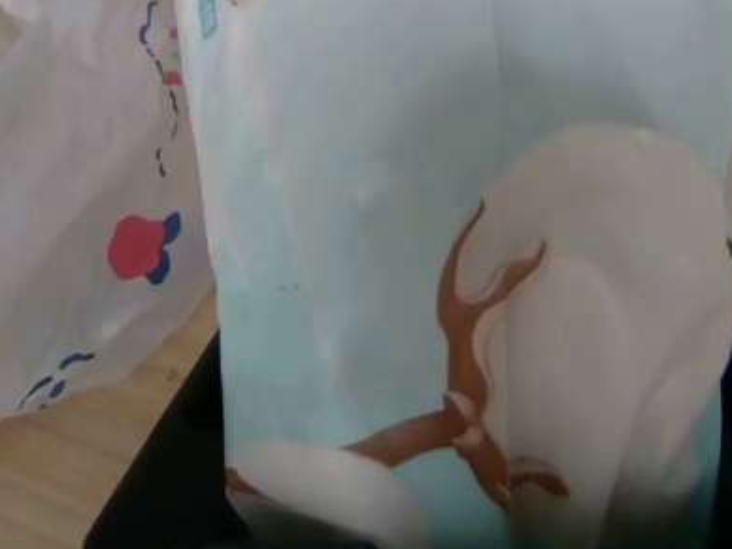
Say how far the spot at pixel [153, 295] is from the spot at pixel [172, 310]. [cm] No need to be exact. 1cm
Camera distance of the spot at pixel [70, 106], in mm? 179mm
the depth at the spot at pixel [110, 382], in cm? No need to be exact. 21cm
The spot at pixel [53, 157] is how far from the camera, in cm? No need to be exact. 17cm
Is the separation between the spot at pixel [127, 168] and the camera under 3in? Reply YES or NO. NO
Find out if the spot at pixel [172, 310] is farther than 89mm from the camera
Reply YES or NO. YES
